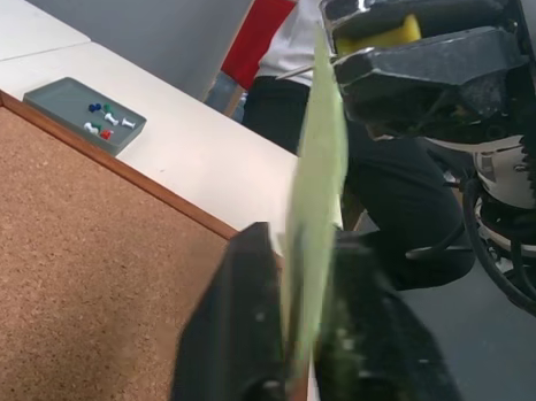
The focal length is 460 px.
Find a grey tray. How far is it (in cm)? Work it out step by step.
Pixel: (64, 100)
Edge pixels: (40, 86), (133, 139)
Apparent size = √((133 − 40)² + (139 − 86)²) = 107 px
True size ≈ 9.6 cm
Distance = focal length × true size ÷ apparent size = 460 × 9.6 ÷ 107 = 41.3 cm
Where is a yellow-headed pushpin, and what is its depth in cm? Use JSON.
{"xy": [377, 37], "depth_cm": 9.6}
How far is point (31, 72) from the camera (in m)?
0.44
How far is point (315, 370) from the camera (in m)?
0.06
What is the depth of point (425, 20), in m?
0.09
